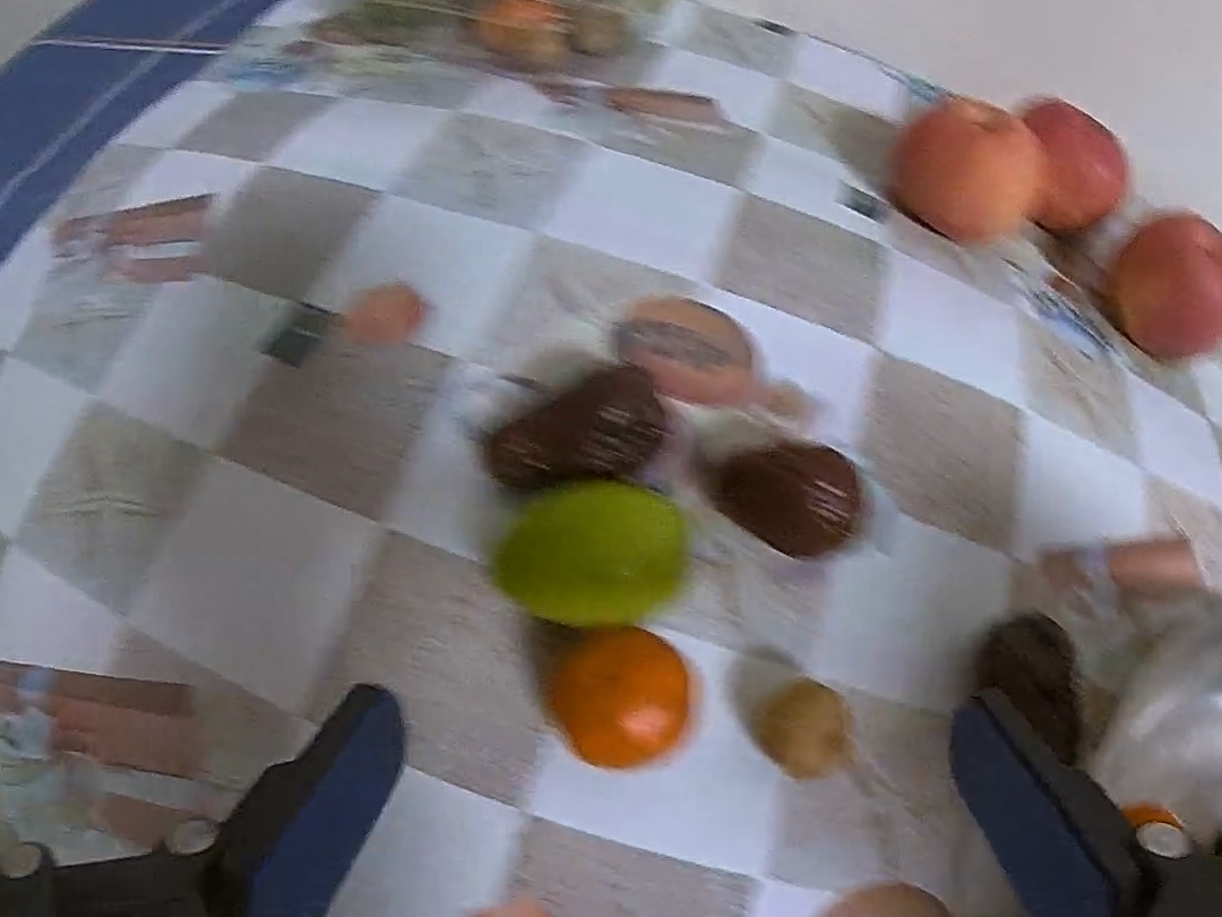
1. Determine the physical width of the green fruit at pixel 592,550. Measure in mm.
Close to 47 millimeters.
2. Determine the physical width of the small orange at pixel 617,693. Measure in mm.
Close to 34 millimeters.
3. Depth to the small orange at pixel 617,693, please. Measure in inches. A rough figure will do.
The camera is 6 inches from the small orange at pixel 617,693.
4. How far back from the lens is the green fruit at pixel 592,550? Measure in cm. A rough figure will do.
Looks like 17 centimeters.
